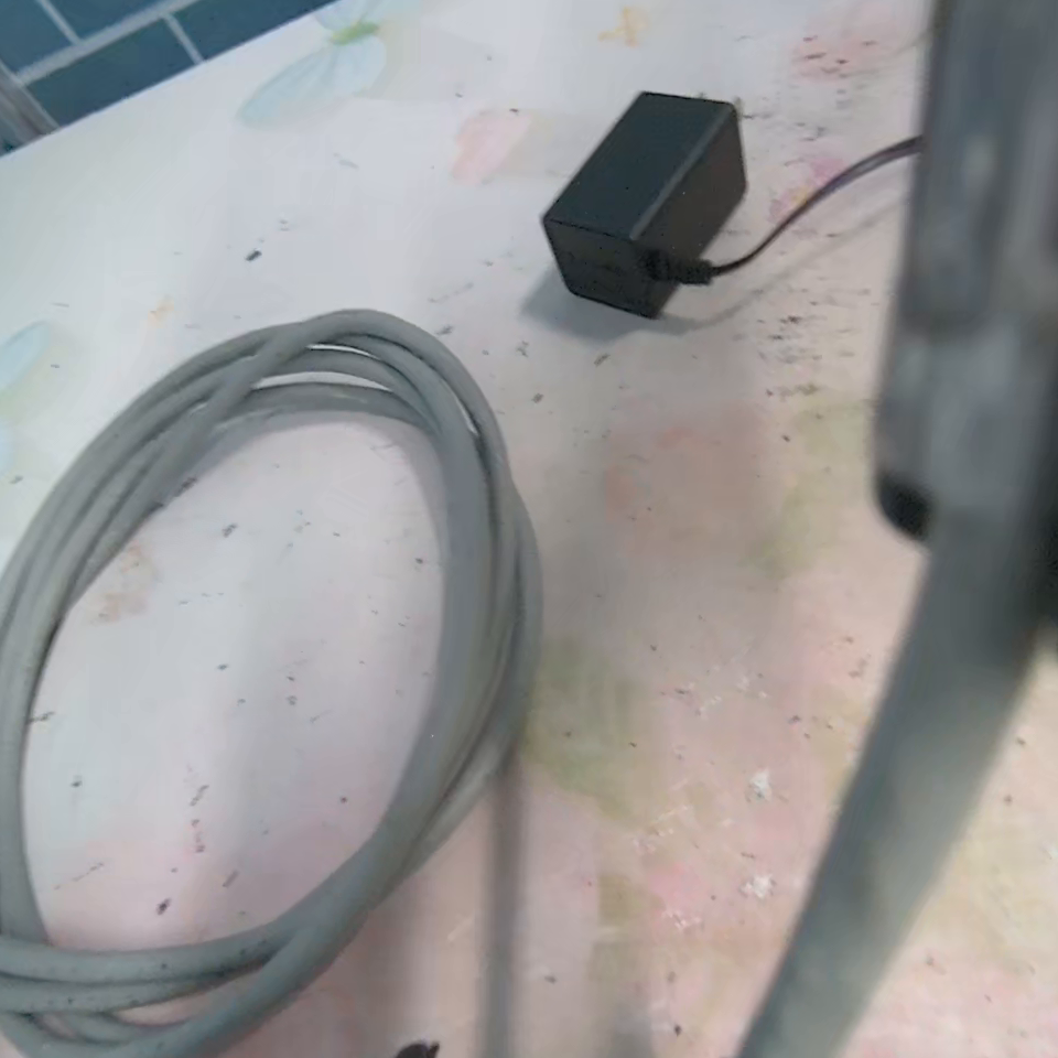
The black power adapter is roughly 39 millimeters across.
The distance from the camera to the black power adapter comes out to 194 millimeters.
